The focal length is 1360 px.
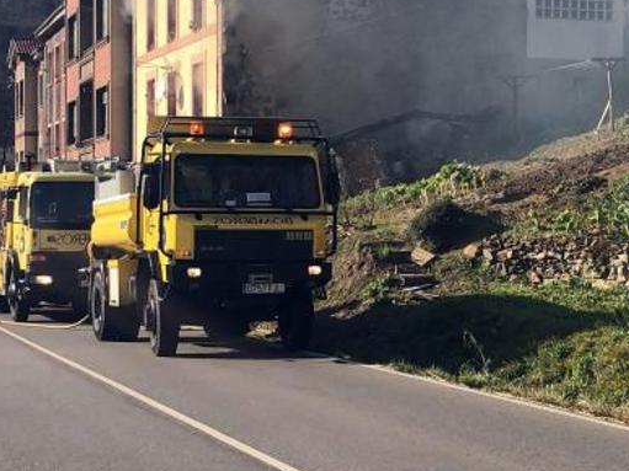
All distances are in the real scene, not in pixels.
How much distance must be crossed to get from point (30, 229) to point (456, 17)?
48.8ft

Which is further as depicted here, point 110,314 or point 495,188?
point 495,188

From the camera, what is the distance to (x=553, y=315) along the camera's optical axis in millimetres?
16096

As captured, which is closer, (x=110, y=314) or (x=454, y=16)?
(x=110, y=314)

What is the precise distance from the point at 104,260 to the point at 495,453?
1201 centimetres

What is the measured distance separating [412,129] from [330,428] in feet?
78.2

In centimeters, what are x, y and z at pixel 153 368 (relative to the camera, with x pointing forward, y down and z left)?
(1662, 161, 196)

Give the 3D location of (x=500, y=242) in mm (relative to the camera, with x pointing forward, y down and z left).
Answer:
(20863, 114, -2860)

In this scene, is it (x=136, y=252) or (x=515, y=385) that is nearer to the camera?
(x=515, y=385)

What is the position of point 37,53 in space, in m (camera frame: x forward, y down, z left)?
(65.68, -8.76, 13.31)

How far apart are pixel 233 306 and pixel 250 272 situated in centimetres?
63

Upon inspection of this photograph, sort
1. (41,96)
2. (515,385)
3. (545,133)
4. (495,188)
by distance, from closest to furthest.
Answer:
1. (515,385)
2. (495,188)
3. (545,133)
4. (41,96)

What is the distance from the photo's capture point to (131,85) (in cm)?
4704

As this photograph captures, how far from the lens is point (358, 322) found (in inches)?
775

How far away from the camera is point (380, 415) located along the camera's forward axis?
487 inches

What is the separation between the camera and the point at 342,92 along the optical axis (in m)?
35.6

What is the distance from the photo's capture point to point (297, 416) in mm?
12296

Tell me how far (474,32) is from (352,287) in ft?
49.1

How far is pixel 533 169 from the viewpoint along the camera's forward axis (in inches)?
1033

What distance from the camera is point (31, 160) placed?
29309mm

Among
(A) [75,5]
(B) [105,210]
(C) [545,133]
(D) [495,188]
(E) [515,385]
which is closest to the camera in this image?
(E) [515,385]

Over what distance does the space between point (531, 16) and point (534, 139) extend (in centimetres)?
528

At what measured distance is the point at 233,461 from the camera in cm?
995
